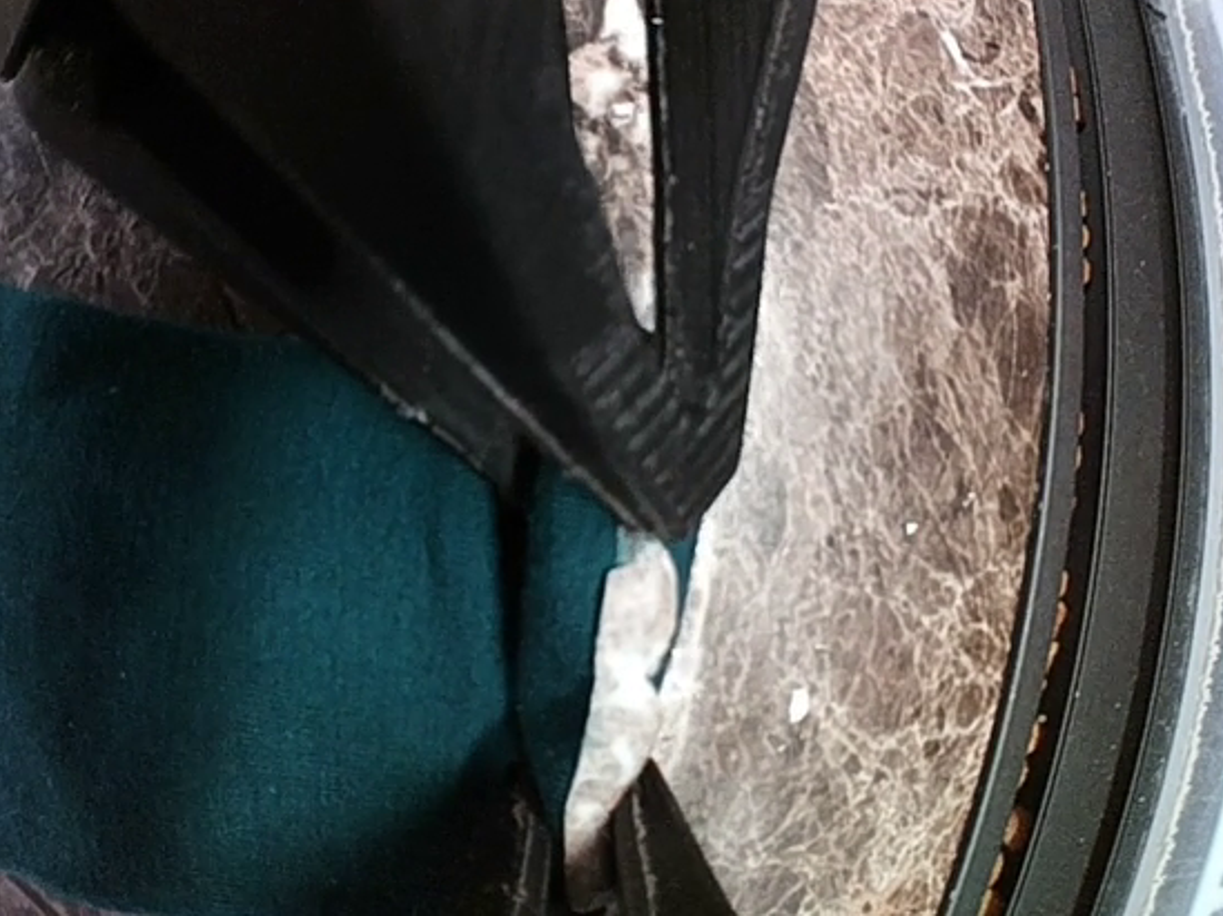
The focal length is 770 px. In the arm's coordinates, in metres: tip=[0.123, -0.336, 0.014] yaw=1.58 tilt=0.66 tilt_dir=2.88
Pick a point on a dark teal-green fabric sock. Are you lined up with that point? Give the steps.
Dark teal-green fabric sock: pixel (199, 669)
Spot straight below the gripper: (581, 783)
Error right in the image ≈ -0.050 m
Error up in the image ≈ 0.015 m
Image right, in the arm's axes = (cos(yaw), sin(yaw)) = (cos(1.58), sin(1.58)) = (-0.009, 1.000)
Image up, in the arm's axes = (-sin(yaw), cos(yaw)) = (-1.000, -0.009)
Move = error right × image right + error up × image up = -0.050 × (-0.009, 1.000) + 0.015 × (-1.000, -0.009) = (-0.015, -0.050) m
New position = tip + move = (0.123, -0.336) + (-0.015, -0.050) = (0.108, -0.386) m
Distance to move = √((-0.015)² + (-0.050)²) = 0.052 m
Lined up (within 0.02 m)? 0.052 ≥ 0.02, so no
